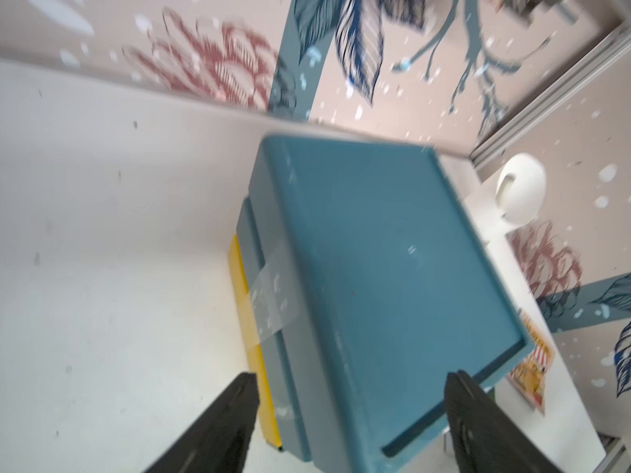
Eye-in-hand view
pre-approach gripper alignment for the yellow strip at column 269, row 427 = left 8.3 centimetres and down 19.4 centimetres
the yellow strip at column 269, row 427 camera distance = 26.3 centimetres
